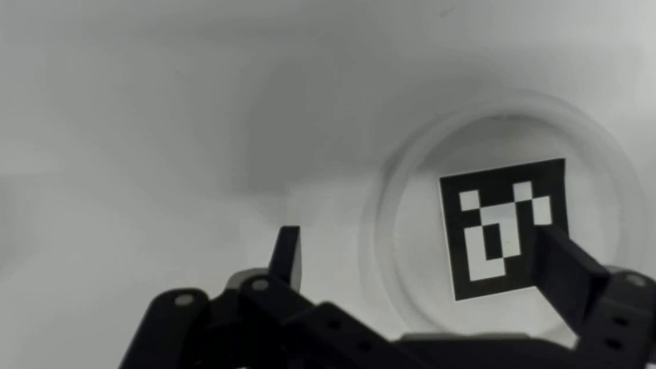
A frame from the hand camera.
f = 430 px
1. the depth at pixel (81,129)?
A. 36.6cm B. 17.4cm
B. 17.4cm
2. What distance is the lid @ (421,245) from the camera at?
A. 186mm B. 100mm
A. 186mm
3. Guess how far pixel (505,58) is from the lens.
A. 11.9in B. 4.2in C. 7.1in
C. 7.1in
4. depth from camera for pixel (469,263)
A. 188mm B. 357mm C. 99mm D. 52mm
A. 188mm
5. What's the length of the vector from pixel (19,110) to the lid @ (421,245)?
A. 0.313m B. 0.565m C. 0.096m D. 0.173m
D. 0.173m
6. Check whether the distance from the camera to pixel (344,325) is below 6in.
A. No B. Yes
B. Yes
